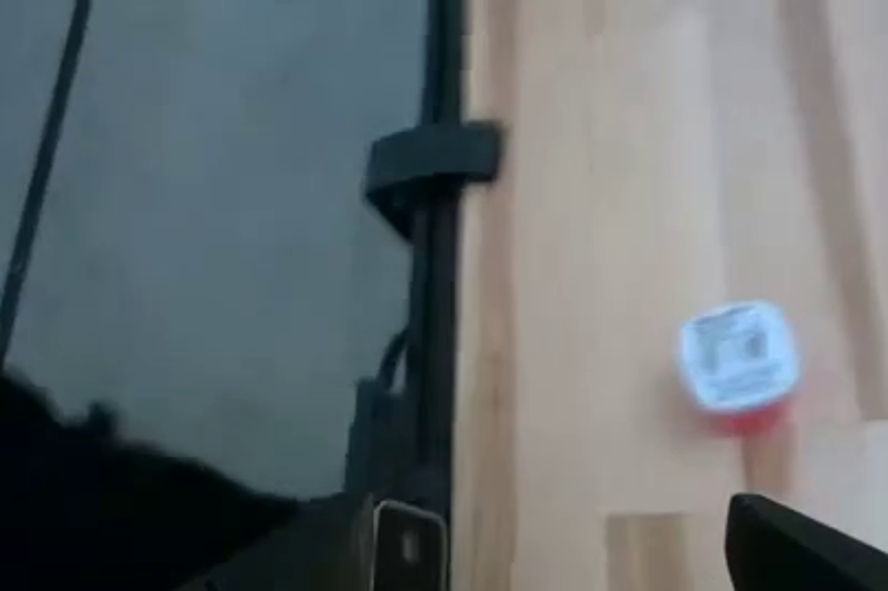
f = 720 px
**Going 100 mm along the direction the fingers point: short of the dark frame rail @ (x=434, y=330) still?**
yes

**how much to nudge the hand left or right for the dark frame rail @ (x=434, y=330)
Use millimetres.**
left: 32 mm

